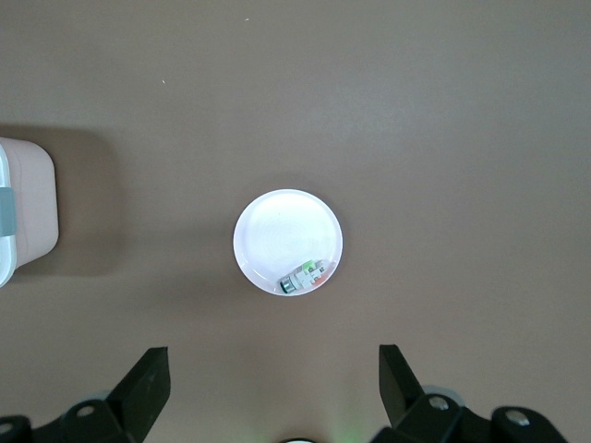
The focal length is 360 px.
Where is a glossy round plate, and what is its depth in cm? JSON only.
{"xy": [286, 230], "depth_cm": 61.6}
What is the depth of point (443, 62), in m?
0.569
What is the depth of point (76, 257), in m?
0.634
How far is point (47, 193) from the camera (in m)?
0.579
